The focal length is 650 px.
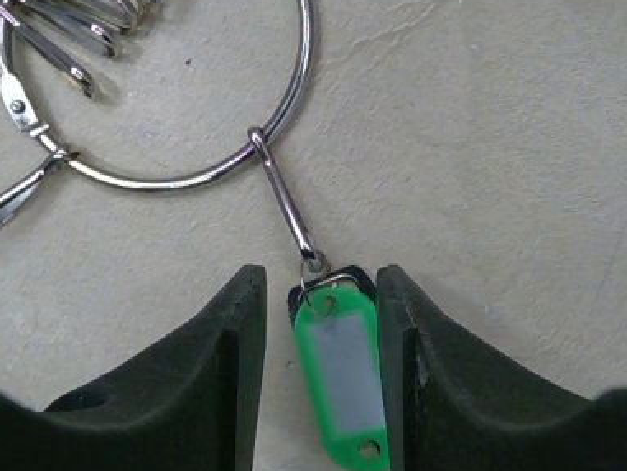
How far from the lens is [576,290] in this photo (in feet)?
0.537

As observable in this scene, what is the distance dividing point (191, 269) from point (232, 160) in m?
0.031

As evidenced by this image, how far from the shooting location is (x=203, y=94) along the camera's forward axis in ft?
0.554

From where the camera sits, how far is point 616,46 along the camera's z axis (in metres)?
0.160

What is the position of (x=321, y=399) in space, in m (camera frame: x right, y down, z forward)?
(0.002, 0.042, 0.168)

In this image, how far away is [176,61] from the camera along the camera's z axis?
0.169 meters

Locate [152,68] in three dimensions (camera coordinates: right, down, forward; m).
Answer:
(-0.043, -0.044, 0.170)

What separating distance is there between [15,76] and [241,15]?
6.1 cm

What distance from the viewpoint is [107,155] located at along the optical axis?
0.172 metres

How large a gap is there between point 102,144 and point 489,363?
123mm

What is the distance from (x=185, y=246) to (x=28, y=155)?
49 mm

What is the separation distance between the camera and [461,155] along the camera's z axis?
16.4 centimetres

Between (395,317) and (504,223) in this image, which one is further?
(504,223)

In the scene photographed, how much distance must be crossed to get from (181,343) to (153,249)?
0.257 feet

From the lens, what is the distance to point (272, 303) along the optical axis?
0.170 m

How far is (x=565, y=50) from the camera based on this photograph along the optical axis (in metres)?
0.161

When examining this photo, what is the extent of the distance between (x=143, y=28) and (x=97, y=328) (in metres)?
0.081

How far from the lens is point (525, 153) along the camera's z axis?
163 millimetres

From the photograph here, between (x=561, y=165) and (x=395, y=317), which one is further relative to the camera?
(x=561, y=165)

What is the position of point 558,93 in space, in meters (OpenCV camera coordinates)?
(0.062, -0.036, 0.162)
